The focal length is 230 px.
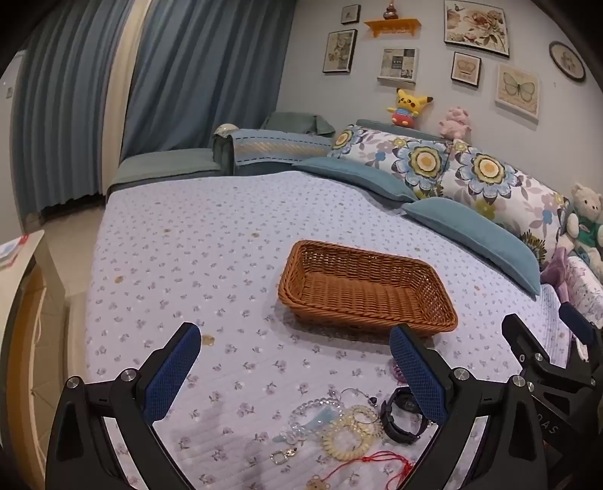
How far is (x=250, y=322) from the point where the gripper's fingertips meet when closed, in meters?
0.21

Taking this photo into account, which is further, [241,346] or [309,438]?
[241,346]

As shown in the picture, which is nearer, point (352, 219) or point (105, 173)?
point (352, 219)

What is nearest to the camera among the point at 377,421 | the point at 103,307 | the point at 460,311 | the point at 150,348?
the point at 377,421

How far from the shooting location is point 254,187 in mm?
924

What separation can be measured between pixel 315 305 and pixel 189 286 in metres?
0.22

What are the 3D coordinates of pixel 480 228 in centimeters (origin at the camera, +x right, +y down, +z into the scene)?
(67.0, -10.8, 64.8)

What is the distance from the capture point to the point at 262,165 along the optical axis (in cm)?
115.3

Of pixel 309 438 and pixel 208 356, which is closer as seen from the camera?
pixel 309 438

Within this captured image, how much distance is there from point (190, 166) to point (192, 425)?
137.4 cm

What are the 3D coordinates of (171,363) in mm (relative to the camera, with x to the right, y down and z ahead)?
(-50, 42, 76)

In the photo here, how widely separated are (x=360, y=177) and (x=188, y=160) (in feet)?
3.77

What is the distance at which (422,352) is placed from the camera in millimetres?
81

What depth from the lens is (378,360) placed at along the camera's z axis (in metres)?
0.30

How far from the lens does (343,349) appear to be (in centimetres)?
31.3

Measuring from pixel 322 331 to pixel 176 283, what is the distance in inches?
10.11

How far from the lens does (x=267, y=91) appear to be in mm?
1998

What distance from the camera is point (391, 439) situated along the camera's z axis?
18.9 cm

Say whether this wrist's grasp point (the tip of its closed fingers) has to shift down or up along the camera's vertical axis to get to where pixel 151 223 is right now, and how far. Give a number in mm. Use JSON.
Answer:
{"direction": "up", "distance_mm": 126}

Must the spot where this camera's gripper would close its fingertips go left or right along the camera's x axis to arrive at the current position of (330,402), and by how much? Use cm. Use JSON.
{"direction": "right", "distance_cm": 4.0}

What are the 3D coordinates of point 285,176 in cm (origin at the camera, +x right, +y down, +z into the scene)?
(-5.6, -40.9, 112.2)

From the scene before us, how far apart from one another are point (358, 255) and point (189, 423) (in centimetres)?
39.7

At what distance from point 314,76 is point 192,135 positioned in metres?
1.28

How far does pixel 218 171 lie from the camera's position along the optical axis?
1.26 metres

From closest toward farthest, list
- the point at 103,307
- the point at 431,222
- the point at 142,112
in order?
the point at 103,307, the point at 431,222, the point at 142,112

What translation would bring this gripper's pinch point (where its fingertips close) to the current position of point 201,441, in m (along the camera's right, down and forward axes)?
(-0.095, 0.149, 0.033)

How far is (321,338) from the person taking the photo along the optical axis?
12.86 inches
